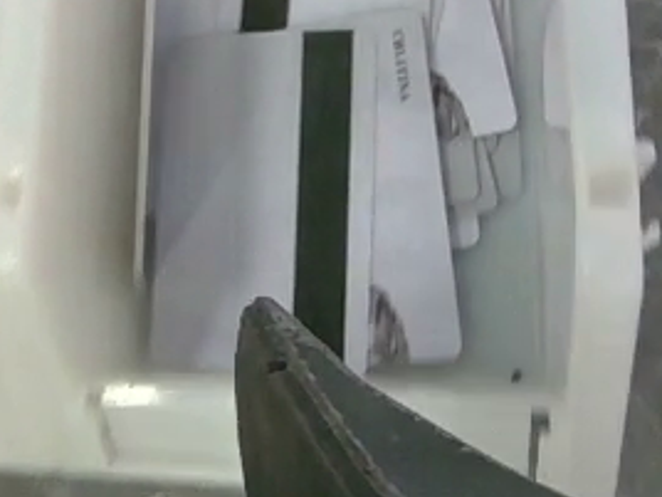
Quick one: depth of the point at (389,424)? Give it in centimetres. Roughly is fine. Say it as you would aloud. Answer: ten centimetres
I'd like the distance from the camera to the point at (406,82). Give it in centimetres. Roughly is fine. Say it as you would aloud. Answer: twenty-seven centimetres
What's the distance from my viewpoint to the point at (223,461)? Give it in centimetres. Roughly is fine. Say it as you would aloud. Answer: twenty-four centimetres
